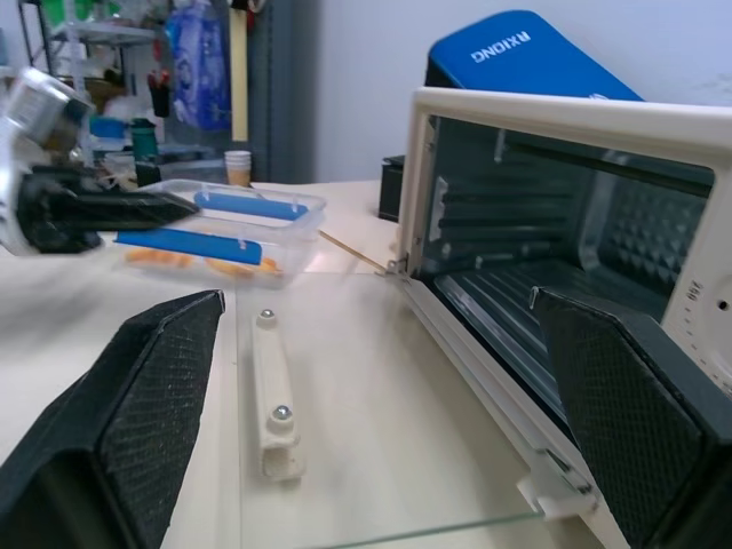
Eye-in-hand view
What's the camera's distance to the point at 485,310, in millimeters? About 353 mm from the camera.
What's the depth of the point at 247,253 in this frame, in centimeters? About 40.4 cm.
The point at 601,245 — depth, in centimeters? Close to 43.2 cm.
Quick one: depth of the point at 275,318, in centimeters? I'd say 30.9 cm.
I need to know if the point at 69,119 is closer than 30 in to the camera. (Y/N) Y.
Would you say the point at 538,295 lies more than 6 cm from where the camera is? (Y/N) Y.
